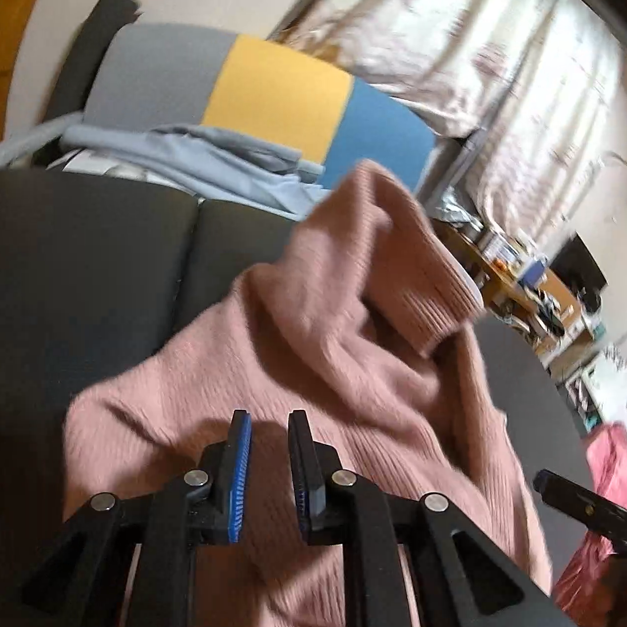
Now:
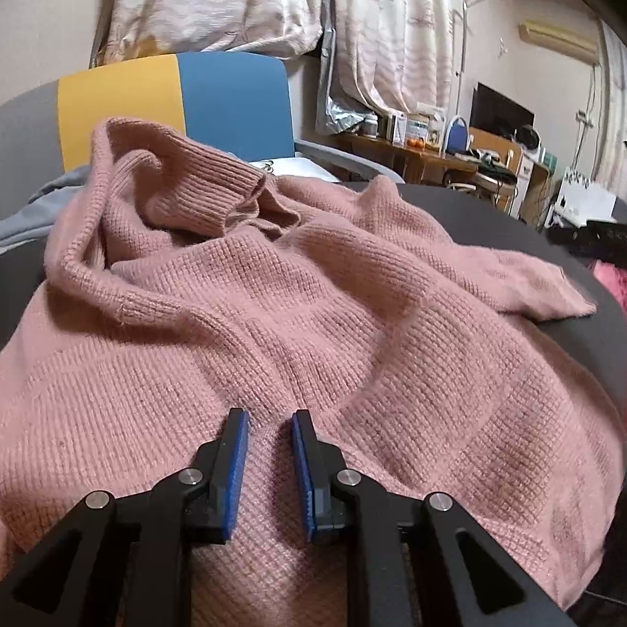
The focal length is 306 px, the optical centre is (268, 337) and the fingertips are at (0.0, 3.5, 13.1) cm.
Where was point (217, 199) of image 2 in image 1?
[437, 313]
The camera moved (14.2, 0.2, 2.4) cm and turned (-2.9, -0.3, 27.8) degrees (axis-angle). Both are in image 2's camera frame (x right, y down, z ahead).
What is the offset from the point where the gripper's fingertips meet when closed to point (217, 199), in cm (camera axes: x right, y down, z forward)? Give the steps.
In image 1: (437, 313)
Lens distortion: too large to triangulate
Depth by eye ~ 19.1 cm
Right of the camera ~ -3.5 cm
Down from the camera ~ -9.4 cm
From the fingertips = (right, down, depth) - fingertips = (-3.5, -9.4, 19.1) - (0.0, 3.5, 13.1) = (-3.5, -12.9, 6.0) cm
Would closing now pinch that exact spot? no
